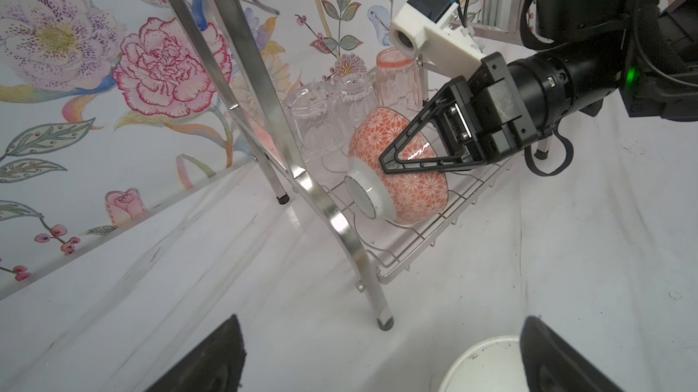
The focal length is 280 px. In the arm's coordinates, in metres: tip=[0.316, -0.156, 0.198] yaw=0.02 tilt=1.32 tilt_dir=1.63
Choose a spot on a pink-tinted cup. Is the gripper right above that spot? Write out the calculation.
Pink-tinted cup: pixel (398, 76)
Going straight down, the gripper lands: below the picture
Offset right in the picture ≈ 0.018 m
Offset up in the picture ≈ 0.353 m
Picture right, in the arm's axes = (cos(yaw), sin(yaw)) = (cos(0.02), sin(0.02)) = (1.000, 0.020)
Picture up, in the arm's axes = (-sin(yaw), cos(yaw)) = (-0.020, 1.000)
Move = offset right × picture right + offset up × picture up = 0.018 × (1.000, 0.020) + 0.353 × (-0.020, 1.000) = (0.011, 0.353) m
Goal = tip + move = (0.316, -0.156) + (0.011, 0.353) = (0.327, 0.197) m
Distance to move = √(0.011² + 0.353²) = 0.353 m
Lined up (within 0.02 m)? 0.353 ≥ 0.02, so no
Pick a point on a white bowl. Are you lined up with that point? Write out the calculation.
White bowl: pixel (481, 387)
Going straight down, the gripper lands: below the picture
Offset right in the picture ≈ 0.051 m
Offset up in the picture ≈ 0.019 m
Picture right, in the arm's axes = (cos(yaw), sin(yaw)) = (cos(0.02), sin(0.02)) = (1.000, 0.020)
Picture up, in the arm's axes = (-sin(yaw), cos(yaw)) = (-0.020, 1.000)
Move = offset right × picture right + offset up × picture up = 0.051 × (1.000, 0.020) + 0.019 × (-0.020, 1.000) = (0.051, 0.020) m
Goal = tip + move = (0.316, -0.156) + (0.051, 0.020) = (0.367, -0.136) m
Distance to move = √(0.051² + 0.020²) = 0.055 m
Lined up (within 0.02 m)? 0.055 ≥ 0.02, so no
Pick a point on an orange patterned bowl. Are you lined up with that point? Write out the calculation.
Orange patterned bowl: pixel (398, 189)
Going straight down, the gripper lands: below the picture
Offset right in the picture ≈ 0.007 m
Offset up in the picture ≈ 0.133 m
Picture right, in the arm's axes = (cos(yaw), sin(yaw)) = (cos(0.02), sin(0.02)) = (1.000, 0.020)
Picture up, in the arm's axes = (-sin(yaw), cos(yaw)) = (-0.020, 1.000)
Move = offset right × picture right + offset up × picture up = 0.007 × (1.000, 0.020) + 0.133 × (-0.020, 1.000) = (0.004, 0.133) m
Goal = tip + move = (0.316, -0.156) + (0.004, 0.133) = (0.320, -0.023) m
Distance to move = √(0.004² + 0.133²) = 0.133 m
Lined up (within 0.02 m)? 0.133 ≥ 0.02, so no
